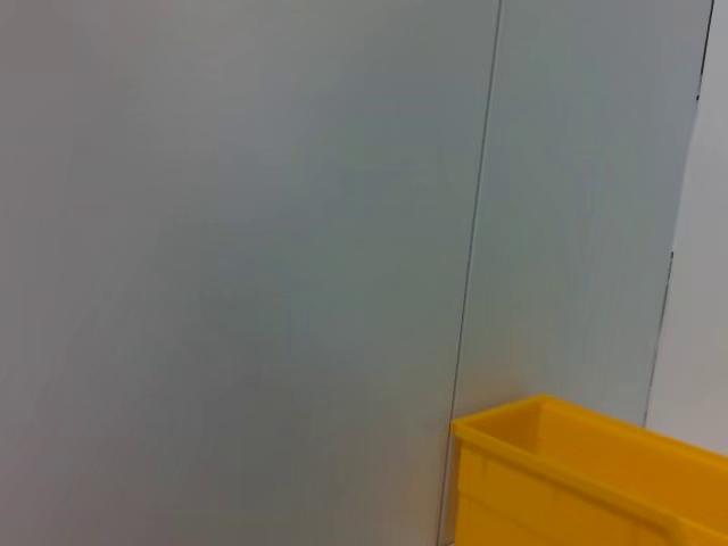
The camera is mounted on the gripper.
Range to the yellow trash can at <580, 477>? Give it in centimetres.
49.1
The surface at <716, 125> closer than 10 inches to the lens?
nope
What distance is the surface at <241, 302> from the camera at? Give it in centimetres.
41.5
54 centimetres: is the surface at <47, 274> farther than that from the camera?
nope
